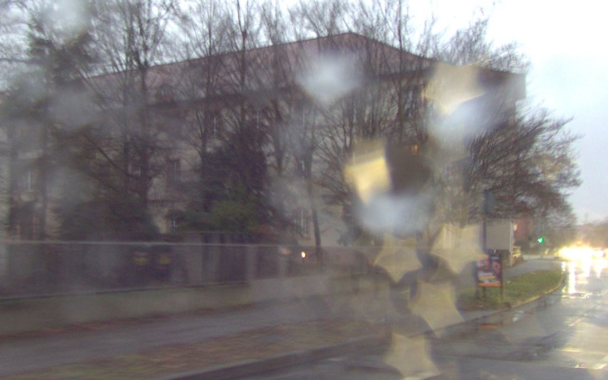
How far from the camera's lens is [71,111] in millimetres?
9021

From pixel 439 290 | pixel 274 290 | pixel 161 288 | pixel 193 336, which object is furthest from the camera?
pixel 439 290

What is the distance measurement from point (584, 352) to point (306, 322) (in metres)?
4.09

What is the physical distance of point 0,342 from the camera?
7.15 meters

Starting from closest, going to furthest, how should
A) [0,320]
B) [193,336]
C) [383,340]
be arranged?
1. [0,320]
2. [193,336]
3. [383,340]

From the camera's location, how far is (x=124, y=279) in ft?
37.6

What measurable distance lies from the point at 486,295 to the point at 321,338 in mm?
9459

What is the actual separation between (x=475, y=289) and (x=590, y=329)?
24.4 feet

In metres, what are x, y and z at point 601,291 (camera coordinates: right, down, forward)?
(9.82, 3.35, 21.45)

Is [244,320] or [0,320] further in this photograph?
[244,320]

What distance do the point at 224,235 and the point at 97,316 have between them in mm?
9614

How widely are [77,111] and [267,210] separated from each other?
48.8 feet

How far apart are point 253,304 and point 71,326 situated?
4823 mm

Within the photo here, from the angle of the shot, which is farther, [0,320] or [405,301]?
[405,301]

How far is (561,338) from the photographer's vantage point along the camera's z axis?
10.2m

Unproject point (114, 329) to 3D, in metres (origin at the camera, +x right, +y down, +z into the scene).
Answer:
(-2.94, 2.07, 8.62)

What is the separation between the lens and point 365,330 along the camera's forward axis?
9.71 m

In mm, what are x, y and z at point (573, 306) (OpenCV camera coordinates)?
(6570, 2851, 15744)

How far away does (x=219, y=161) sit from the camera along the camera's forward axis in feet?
77.6

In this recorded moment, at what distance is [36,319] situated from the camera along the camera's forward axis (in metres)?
7.97

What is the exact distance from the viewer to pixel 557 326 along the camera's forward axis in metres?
11.5

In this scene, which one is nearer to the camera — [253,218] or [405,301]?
[405,301]

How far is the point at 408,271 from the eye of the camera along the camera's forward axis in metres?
21.5
